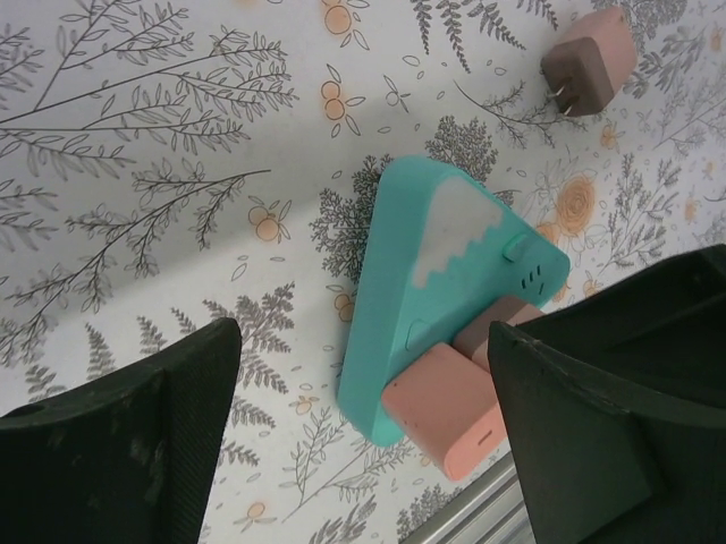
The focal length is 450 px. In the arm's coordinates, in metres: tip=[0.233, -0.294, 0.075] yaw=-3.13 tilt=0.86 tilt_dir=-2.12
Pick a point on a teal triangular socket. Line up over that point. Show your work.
Teal triangular socket: at (437, 272)
Going straight down, the gripper lands at: (289, 292)
Gap right in the picture ≈ 0.049 m
Gap up in the picture ≈ 0.012 m
Picture right, in the arm's axes = (cos(yaw), sin(yaw)) = (cos(-3.13), sin(-3.13)) = (-1.000, -0.012)
Picture up, in the arm's axes = (-sin(yaw), cos(yaw)) = (0.012, -1.000)
Move = gap right * picture right + gap up * picture up = 0.049 * (-1.000, -0.012) + 0.012 * (0.012, -1.000) = (-0.049, -0.013) m
New position = tip + move = (0.233, -0.294) + (-0.049, -0.013) = (0.184, -0.307) m
Length of the move = sqrt((-0.049)^2 + (-0.013)^2) = 0.051 m
Lined up to begin with (within 0.02 m)? 0.051 >= 0.02, so no
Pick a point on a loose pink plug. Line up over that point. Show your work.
Loose pink plug: at (590, 60)
Going straight down, the gripper lands at: (289, 292)
Gap right in the picture ≈ 0.163 m
Gap up in the picture ≈ 0.116 m
Picture right, in the arm's axes = (cos(yaw), sin(yaw)) = (cos(-3.13), sin(-3.13)) = (-1.000, -0.012)
Picture up, in the arm's axes = (-sin(yaw), cos(yaw)) = (0.012, -1.000)
Move = gap right * picture right + gap up * picture up = 0.163 * (-1.000, -0.012) + 0.116 * (0.012, -1.000) = (-0.162, -0.118) m
New position = tip + move = (0.233, -0.294) + (-0.162, -0.118) = (0.071, -0.412) m
Length of the move = sqrt((-0.162)^2 + (-0.118)^2) = 0.200 m
Lined up to begin with (within 0.02 m)? 0.200 >= 0.02, so no
